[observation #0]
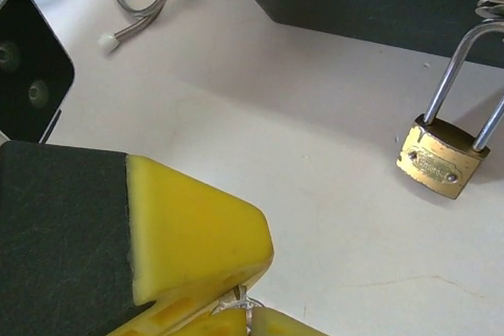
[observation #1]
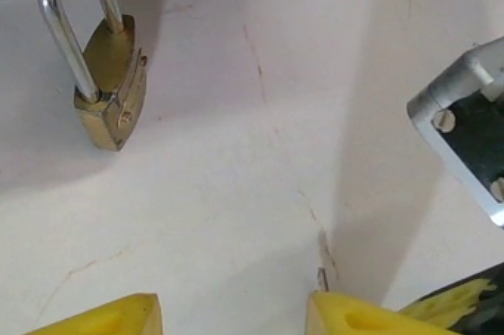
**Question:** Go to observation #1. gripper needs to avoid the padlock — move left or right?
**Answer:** Right.

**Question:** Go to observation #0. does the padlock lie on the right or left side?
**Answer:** Right.

